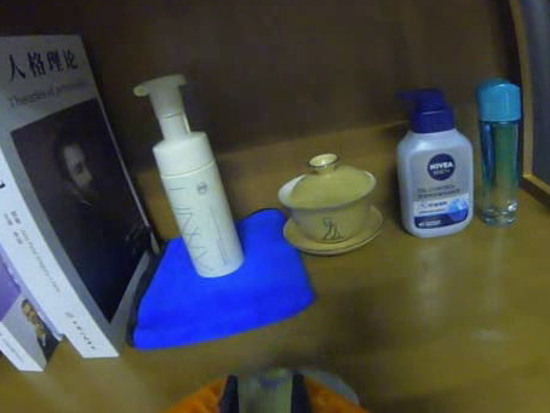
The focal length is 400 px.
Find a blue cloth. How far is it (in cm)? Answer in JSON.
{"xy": [195, 308], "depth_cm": 27.5}
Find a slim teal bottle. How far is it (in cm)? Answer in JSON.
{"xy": [497, 92], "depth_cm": 25.1}
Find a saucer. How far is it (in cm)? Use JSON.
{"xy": [298, 237], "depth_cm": 34.2}
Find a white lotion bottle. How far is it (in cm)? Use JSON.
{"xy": [185, 159], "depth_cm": 27.9}
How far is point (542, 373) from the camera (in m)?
0.170
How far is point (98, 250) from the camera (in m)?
0.281
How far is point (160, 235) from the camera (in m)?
0.419
